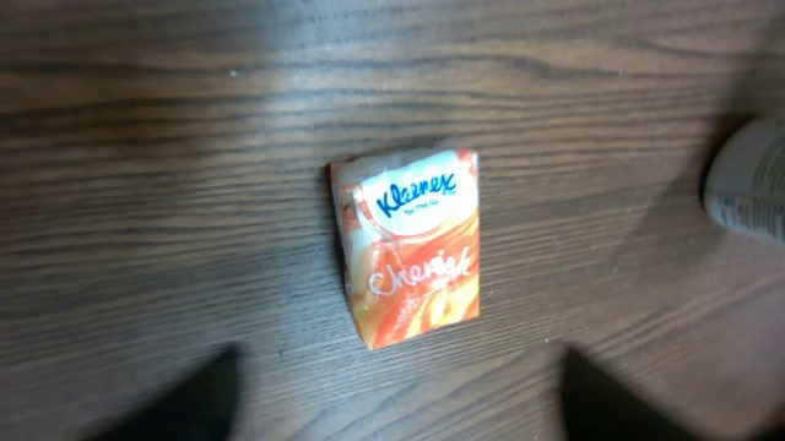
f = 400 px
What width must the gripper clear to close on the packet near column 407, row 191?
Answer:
52 mm
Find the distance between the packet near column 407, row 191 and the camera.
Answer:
135 mm
